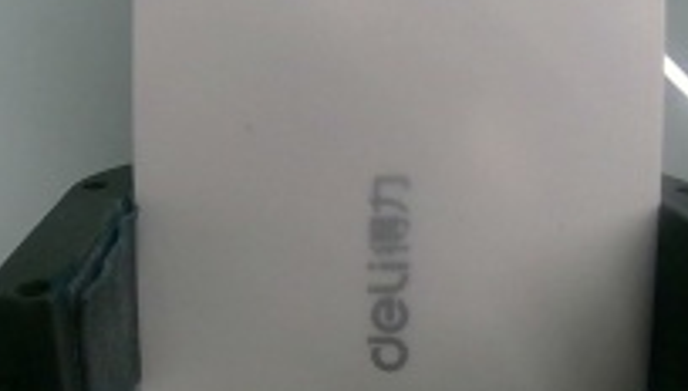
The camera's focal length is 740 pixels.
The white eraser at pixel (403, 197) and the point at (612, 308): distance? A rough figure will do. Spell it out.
three centimetres
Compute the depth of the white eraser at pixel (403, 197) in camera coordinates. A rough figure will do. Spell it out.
nine centimetres
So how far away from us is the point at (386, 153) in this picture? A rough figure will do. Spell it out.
nine centimetres
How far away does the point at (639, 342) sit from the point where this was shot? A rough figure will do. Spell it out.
nine centimetres
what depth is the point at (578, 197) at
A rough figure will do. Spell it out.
nine centimetres
